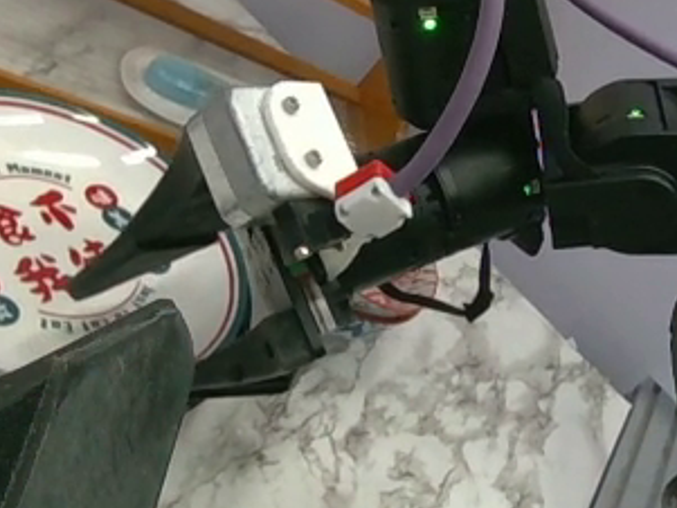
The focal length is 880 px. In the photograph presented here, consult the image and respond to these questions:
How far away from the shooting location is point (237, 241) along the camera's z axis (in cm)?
52.6

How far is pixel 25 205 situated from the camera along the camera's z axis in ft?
1.580

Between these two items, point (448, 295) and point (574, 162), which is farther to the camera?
point (448, 295)

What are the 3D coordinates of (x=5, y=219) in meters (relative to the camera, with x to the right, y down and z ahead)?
(-0.164, -0.018, 0.469)

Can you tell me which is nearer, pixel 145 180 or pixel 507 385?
pixel 145 180

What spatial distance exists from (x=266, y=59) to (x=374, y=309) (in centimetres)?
30.4

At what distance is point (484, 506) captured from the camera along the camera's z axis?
1.857ft

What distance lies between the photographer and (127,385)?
12.8cm

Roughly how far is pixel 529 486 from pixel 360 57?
40.9cm

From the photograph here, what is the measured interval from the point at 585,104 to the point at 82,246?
0.902 ft

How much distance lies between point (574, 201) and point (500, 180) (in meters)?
0.031

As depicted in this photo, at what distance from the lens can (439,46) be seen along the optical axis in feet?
1.107

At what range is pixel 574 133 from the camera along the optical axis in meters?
0.342

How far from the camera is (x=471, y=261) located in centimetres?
76.3

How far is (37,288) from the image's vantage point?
44.9 centimetres

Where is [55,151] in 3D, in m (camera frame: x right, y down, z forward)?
(-0.155, -0.057, 0.512)

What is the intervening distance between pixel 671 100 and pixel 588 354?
52.0 cm

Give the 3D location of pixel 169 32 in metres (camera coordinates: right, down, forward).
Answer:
(-0.130, -0.174, 0.708)

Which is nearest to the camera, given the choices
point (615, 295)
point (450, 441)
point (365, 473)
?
point (365, 473)

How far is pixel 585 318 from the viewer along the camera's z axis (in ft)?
2.654

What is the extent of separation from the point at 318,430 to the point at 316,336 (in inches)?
8.26

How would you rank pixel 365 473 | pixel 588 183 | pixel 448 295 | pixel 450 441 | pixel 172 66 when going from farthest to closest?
pixel 448 295 > pixel 172 66 > pixel 450 441 > pixel 365 473 > pixel 588 183

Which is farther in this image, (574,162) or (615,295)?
(615,295)
